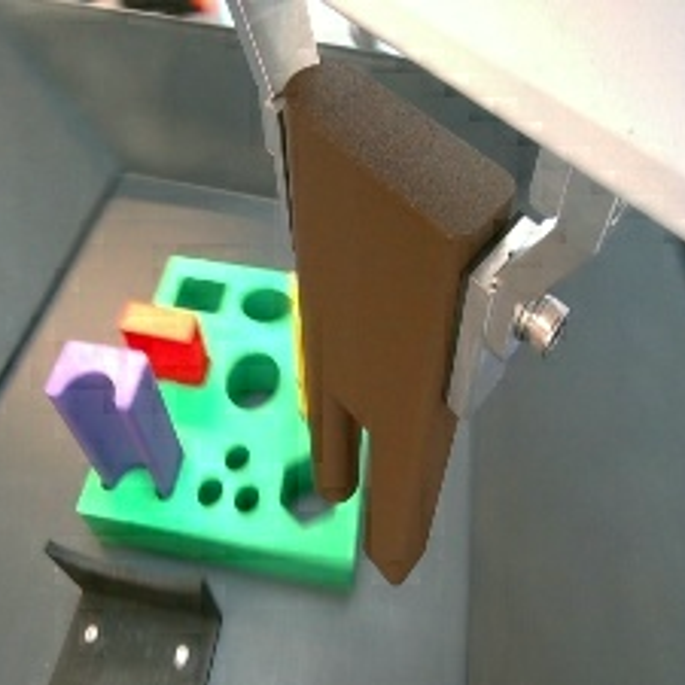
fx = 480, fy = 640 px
Input: If you ran np.flipud on the photo, which side would the purple peg appear on, right or left?
[A] left
[B] right
Output: [A]
Input: To centre the purple peg in a zoomed-in view, which direction should the image itself be dragged, right or left?
[A] right
[B] left
Output: [A]
